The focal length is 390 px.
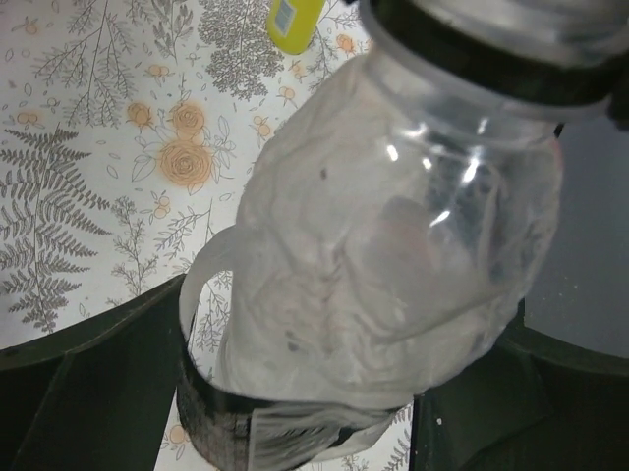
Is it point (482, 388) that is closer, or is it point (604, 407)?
point (604, 407)

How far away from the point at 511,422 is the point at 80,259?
0.970 feet

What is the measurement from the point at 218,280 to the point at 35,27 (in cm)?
25.4

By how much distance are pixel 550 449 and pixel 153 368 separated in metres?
0.100

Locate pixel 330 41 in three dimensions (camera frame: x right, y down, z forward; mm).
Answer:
(25, -204, 396)

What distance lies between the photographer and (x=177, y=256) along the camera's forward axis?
308 mm

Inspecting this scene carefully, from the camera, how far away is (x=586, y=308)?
1.406 ft

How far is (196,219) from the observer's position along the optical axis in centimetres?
31.9

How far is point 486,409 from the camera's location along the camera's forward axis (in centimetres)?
9.9

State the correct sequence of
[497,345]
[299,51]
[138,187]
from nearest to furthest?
[497,345]
[138,187]
[299,51]

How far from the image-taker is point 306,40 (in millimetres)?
368

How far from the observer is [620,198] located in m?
0.458

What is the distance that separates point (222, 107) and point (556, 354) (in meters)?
0.329

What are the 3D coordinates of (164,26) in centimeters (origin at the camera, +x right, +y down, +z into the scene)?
(-12.8, -19.2, 34.5)

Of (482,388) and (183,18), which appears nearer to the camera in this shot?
(482,388)

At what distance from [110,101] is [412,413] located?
373mm

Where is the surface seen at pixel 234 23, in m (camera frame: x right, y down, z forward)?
(-0.069, -0.208, 0.367)

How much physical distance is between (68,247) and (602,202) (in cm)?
56.6

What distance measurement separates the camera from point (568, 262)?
0.437 m

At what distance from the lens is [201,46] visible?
13.85 inches

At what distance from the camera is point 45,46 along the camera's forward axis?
310 millimetres

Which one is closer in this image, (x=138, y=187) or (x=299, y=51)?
(x=138, y=187)

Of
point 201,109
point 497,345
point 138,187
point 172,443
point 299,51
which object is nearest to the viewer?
point 497,345
